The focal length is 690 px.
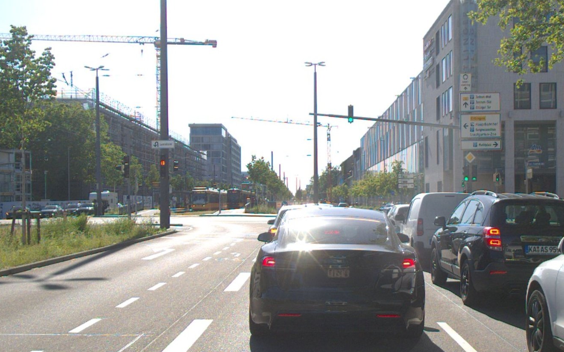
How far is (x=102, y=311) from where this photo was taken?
9.57 m

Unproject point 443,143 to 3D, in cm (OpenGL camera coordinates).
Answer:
(1767, 339, -7447)

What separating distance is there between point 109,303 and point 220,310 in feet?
6.15

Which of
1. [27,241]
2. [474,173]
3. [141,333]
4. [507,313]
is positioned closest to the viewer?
[141,333]

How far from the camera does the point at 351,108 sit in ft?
113

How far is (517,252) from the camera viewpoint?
961 cm

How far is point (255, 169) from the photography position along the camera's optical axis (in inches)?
2966

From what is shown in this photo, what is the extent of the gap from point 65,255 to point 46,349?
10838 millimetres

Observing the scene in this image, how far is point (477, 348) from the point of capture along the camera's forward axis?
7197 millimetres

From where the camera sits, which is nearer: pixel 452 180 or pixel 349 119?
pixel 349 119

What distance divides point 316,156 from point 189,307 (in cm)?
6041

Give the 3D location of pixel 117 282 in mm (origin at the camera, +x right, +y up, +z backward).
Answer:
(-3083, -1917, -13161)

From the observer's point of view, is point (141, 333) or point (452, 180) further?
point (452, 180)

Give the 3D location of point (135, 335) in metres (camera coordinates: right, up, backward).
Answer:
(-1.65, -1.72, -7.87)

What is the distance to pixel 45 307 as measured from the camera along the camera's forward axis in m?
10.0

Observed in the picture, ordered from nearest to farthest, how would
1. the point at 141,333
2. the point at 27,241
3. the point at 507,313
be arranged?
1. the point at 141,333
2. the point at 507,313
3. the point at 27,241

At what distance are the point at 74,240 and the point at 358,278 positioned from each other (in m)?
15.0

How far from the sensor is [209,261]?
17562mm

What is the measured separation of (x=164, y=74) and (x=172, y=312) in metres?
26.6

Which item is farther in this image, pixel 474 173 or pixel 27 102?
pixel 474 173

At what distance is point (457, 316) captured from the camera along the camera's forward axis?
922 centimetres

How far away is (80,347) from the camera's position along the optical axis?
747cm

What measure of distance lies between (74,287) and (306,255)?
6.65m
